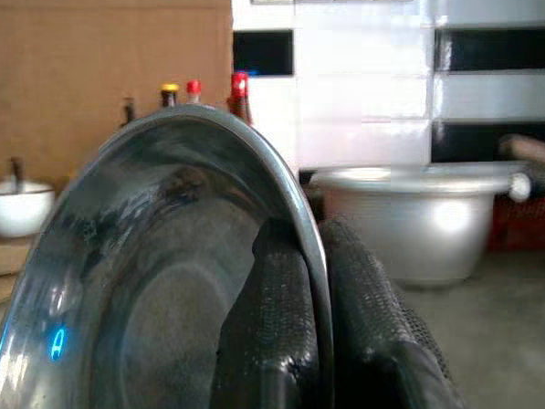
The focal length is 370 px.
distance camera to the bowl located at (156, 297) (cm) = 16.9
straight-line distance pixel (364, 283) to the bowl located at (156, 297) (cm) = 12.6
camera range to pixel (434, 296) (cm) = 39.7
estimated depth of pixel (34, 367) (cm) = 16.1
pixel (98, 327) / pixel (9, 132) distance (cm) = 79.2
